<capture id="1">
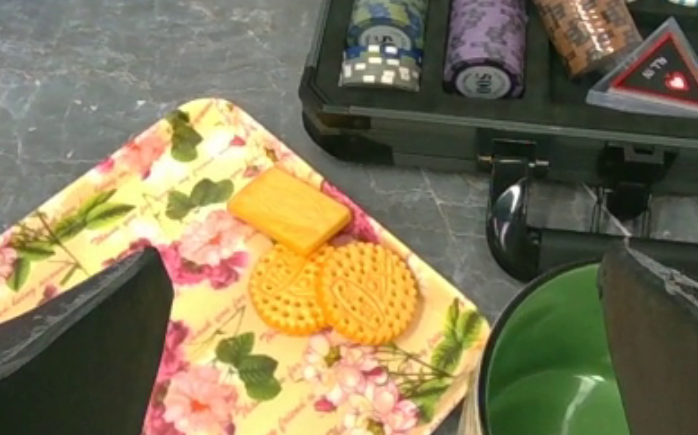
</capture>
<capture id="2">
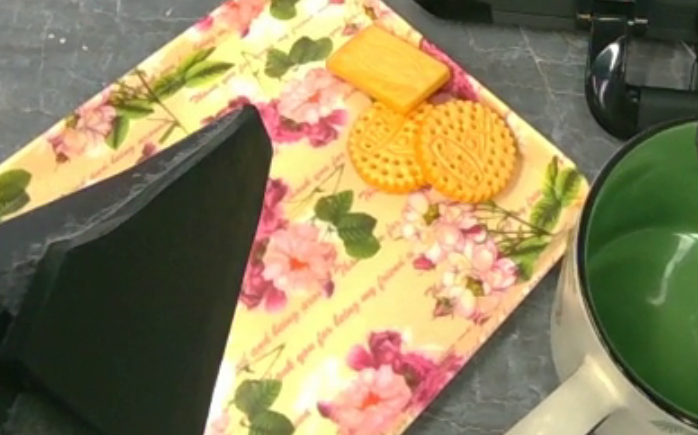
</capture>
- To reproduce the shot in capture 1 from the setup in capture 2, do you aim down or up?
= up
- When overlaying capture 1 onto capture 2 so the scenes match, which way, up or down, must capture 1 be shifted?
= up
